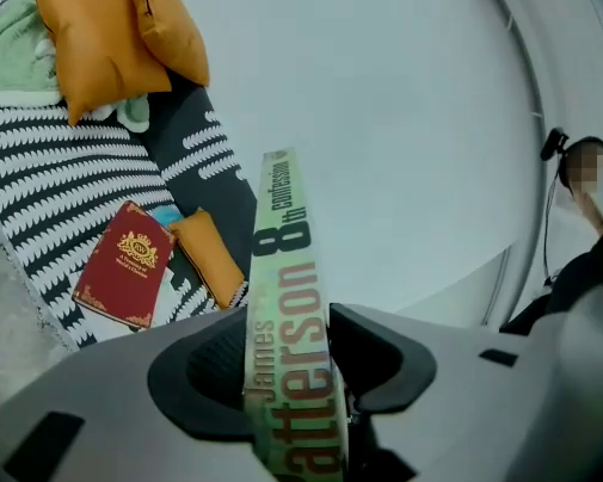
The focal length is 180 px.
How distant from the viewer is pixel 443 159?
707mm

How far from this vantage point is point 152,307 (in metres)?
0.33

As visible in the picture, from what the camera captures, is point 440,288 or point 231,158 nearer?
point 231,158

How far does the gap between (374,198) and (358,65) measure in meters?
0.59

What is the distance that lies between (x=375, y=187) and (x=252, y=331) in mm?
816

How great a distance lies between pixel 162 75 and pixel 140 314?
71.1 cm

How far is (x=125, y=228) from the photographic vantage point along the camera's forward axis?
31.5 cm

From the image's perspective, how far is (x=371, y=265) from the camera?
943 mm

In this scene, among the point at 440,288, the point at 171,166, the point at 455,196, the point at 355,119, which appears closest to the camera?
the point at 171,166

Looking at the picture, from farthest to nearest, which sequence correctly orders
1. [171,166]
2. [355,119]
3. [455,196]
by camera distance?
[455,196] > [355,119] > [171,166]

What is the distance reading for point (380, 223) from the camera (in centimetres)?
83.9

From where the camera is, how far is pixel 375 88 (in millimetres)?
571

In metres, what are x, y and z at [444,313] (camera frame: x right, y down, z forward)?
(1.131, 0.594, 1.199)

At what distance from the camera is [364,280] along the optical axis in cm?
98.7

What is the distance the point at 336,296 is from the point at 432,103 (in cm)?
111.1

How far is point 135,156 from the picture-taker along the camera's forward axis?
45.2 centimetres

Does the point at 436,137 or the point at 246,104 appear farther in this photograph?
the point at 436,137

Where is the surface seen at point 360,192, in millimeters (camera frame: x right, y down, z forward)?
(262, -212, 766)

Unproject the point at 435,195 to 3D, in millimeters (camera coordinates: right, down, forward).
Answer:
(685, -219, 788)

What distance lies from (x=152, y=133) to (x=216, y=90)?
0.31 metres

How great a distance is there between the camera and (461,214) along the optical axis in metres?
0.84

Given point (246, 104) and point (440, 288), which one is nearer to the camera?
point (246, 104)
